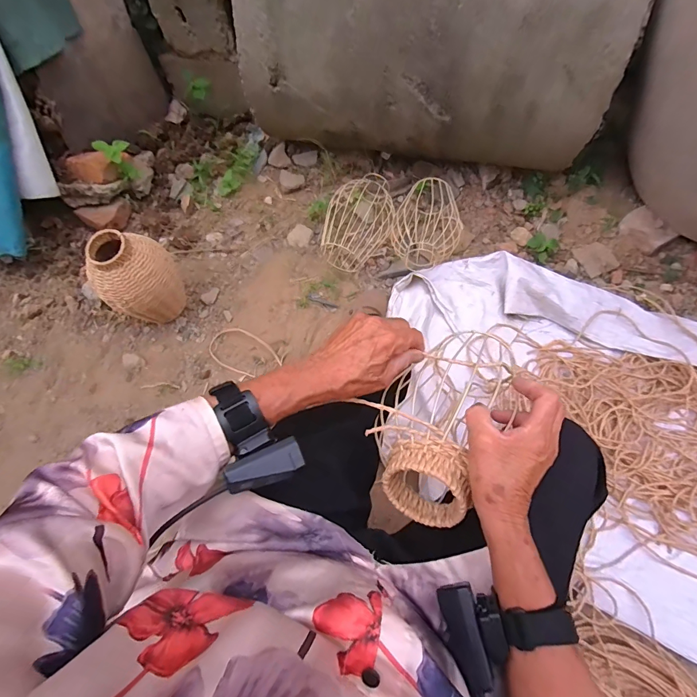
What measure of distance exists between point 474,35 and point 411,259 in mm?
499

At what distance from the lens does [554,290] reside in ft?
3.134

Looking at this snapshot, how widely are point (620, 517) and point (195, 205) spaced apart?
1.373m

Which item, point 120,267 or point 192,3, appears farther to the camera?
point 192,3

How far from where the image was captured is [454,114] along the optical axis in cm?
93.2

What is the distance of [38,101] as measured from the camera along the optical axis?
3.201 ft

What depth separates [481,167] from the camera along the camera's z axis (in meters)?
1.161

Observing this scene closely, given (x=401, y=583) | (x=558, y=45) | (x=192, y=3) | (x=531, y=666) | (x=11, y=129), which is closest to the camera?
(x=531, y=666)

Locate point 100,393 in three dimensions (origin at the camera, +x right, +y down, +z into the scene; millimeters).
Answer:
(-646, 117, 1003)

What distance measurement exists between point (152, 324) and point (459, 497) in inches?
37.00

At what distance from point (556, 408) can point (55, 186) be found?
51.67 inches

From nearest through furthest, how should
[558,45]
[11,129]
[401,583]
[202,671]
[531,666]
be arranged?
1. [202,671]
2. [531,666]
3. [401,583]
4. [558,45]
5. [11,129]

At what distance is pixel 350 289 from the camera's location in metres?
1.042

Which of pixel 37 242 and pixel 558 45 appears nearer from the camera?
pixel 558 45

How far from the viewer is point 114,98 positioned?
115.4 cm

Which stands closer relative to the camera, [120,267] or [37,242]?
[120,267]

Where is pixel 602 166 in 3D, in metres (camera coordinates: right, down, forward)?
(0.750, -0.537, 1.136)

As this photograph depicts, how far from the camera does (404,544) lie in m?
0.453

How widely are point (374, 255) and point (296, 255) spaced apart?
0.224 meters

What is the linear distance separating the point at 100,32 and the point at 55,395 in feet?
3.217

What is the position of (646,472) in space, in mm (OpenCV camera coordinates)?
(640, 267, 827)

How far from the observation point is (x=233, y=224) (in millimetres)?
1156

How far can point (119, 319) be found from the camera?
102.4 centimetres
